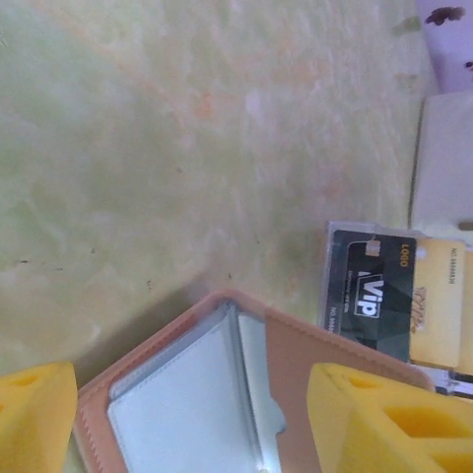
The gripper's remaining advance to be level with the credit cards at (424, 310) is 14.3cm.
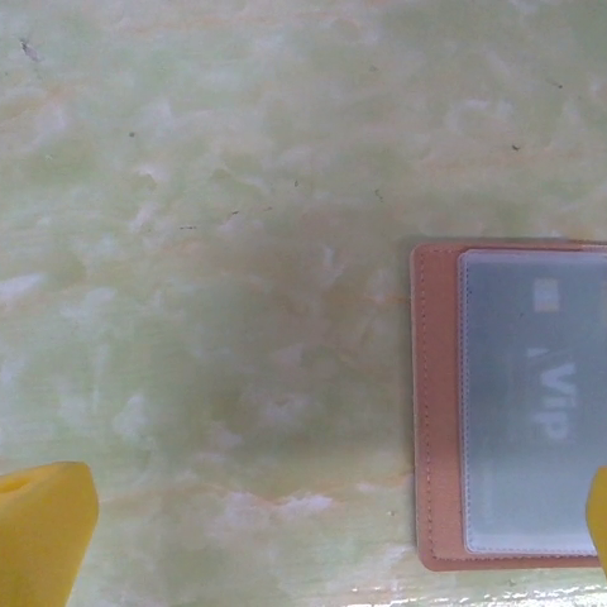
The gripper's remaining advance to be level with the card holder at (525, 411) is 6.0cm.
